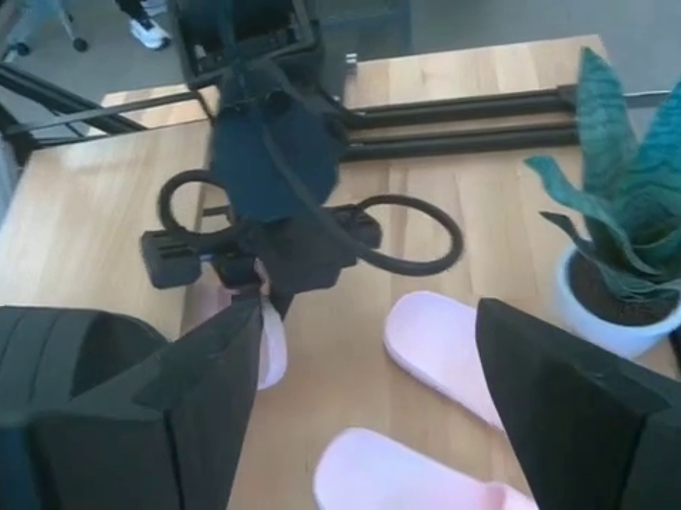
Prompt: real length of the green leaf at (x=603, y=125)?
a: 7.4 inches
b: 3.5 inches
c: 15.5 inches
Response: b

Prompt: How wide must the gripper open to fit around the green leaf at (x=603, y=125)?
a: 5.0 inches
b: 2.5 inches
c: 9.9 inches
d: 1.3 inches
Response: d

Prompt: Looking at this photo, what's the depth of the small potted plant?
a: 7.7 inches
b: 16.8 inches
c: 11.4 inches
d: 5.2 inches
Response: c

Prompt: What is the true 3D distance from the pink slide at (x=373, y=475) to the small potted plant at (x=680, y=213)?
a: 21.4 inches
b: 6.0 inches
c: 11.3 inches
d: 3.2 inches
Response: c

